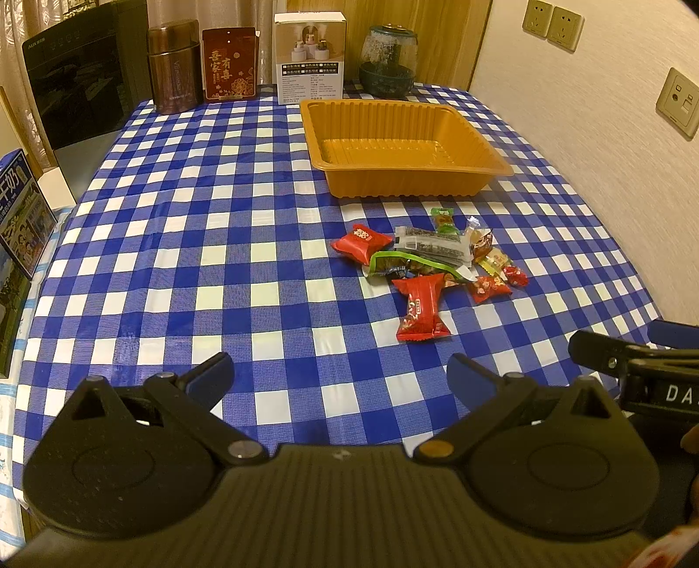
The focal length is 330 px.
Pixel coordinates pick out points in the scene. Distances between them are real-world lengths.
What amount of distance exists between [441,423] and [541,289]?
21.7 cm

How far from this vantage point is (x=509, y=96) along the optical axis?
2.041 ft

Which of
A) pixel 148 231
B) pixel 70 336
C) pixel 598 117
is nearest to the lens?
pixel 70 336

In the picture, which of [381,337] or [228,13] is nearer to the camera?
[381,337]

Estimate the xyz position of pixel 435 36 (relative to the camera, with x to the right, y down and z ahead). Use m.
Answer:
(0.236, -0.596, 0.627)

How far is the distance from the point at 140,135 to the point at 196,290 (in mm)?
411

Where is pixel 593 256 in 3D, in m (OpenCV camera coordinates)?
(0.391, -0.030, 0.391)

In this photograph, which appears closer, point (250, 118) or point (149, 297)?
point (149, 297)

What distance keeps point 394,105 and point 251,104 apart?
29.9cm

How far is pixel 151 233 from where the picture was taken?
0.343 meters

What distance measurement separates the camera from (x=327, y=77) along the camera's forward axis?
0.560 meters

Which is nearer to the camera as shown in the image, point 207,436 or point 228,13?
point 207,436

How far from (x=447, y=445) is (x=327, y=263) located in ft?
0.949

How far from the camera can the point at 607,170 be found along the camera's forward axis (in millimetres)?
416

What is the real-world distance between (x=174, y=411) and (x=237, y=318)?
227 mm

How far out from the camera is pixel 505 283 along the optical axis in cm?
34.4

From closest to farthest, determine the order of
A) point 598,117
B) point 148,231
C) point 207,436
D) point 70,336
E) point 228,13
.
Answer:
point 207,436
point 70,336
point 148,231
point 598,117
point 228,13

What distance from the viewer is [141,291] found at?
0.957 ft

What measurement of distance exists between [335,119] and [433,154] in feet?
0.565

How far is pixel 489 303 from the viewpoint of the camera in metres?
0.323

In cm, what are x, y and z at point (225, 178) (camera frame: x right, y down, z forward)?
(-16.1, -13.7, 42.2)

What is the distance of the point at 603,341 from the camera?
0.125m

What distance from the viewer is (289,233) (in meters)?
0.365
